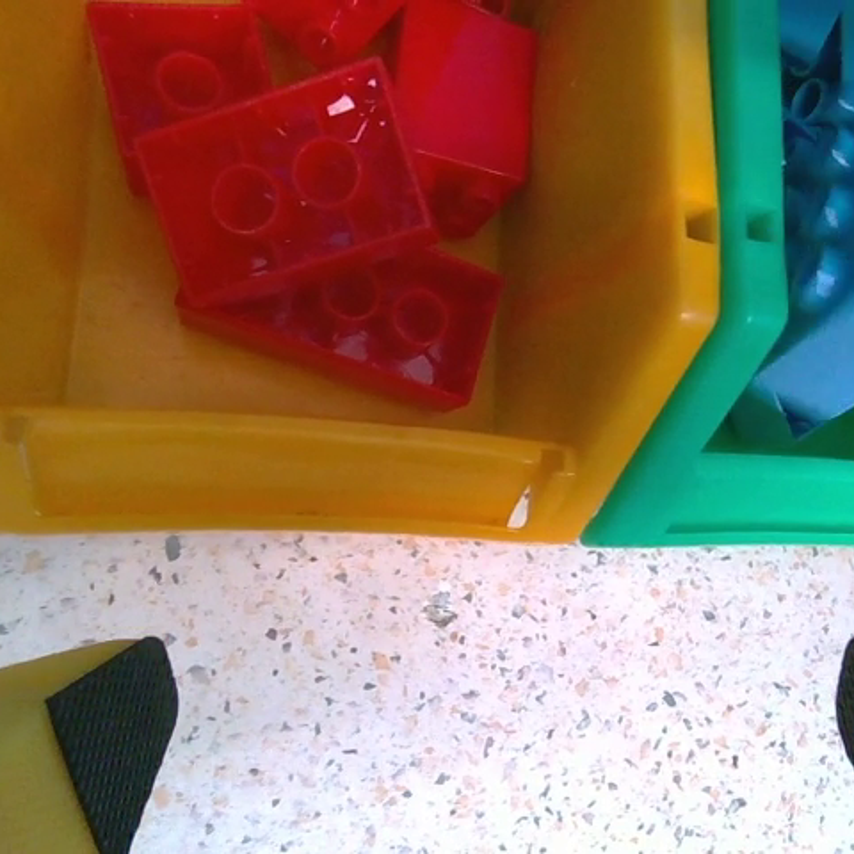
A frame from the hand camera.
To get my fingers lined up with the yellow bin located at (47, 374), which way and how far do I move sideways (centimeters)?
For the yellow bin located at (47, 374): 8.9 cm left.

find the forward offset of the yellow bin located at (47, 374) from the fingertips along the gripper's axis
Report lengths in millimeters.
53 mm from the fingertips.

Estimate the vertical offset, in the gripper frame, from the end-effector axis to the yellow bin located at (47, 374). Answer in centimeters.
The up/down offset of the yellow bin located at (47, 374) from the tool axis, in the tool frame, is 2.2 cm up.

